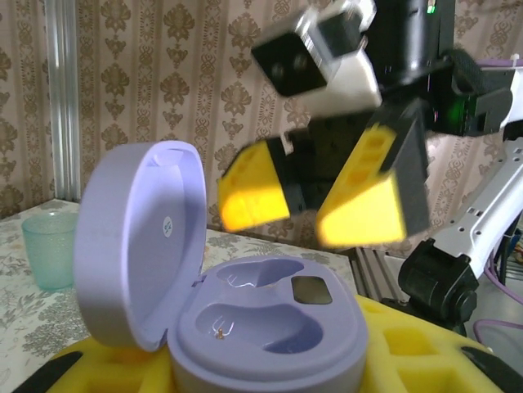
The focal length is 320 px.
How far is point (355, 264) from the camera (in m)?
0.700
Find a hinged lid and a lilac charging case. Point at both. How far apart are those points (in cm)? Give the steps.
Hinged lid: at (140, 239), depth ≈ 6.6 cm
Lilac charging case: at (239, 327), depth ≈ 6.5 cm
Gap in the image plane ≈ 2.7 cm
Depth gap = 6.6 - 6.5 = 0.1 cm
Distance = √(gap in the image plane² + depth gap²) = √(2.7² + 0.1²) = 2.7 cm
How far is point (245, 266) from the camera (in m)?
0.086
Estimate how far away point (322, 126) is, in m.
0.206
